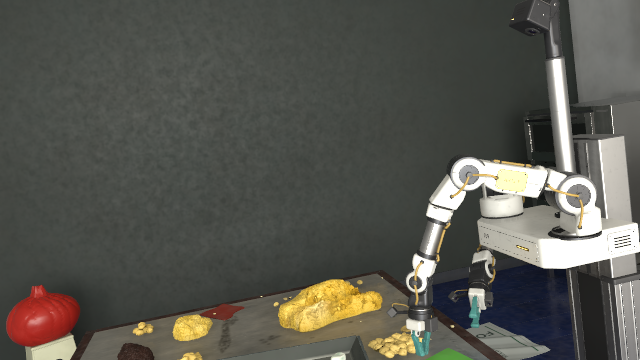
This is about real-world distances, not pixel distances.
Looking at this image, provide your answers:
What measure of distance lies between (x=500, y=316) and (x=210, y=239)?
212.8 centimetres

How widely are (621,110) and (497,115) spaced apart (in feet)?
4.352

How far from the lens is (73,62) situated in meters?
3.937

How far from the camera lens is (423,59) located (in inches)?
175.99

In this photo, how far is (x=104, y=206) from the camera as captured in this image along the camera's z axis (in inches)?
159.43

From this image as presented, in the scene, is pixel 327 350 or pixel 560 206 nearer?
pixel 560 206

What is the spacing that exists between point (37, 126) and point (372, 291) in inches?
115.31

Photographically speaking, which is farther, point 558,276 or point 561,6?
point 561,6

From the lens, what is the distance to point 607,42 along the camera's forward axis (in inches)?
171.07

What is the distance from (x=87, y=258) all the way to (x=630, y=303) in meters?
3.545

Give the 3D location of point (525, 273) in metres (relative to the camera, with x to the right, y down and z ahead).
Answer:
(1.662, 0.756, 4.561)

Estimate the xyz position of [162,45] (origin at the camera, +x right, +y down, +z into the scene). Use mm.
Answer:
(-1132, -966, 4052)

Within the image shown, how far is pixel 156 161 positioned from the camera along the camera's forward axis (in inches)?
161.49

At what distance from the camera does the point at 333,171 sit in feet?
14.382

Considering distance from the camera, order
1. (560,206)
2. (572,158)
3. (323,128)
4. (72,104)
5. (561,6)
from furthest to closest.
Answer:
1. (561,6)
2. (323,128)
3. (72,104)
4. (572,158)
5. (560,206)

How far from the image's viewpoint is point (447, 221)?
146.5 centimetres

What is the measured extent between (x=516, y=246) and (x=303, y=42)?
303.3cm

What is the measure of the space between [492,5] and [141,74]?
2.800 meters

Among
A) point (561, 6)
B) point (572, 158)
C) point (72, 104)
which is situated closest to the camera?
point (572, 158)

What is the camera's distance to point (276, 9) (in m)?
4.202

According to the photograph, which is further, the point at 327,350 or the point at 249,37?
the point at 249,37

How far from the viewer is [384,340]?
5.594 ft

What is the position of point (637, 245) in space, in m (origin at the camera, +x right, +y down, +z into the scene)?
(0.829, 0.171, 1.472)
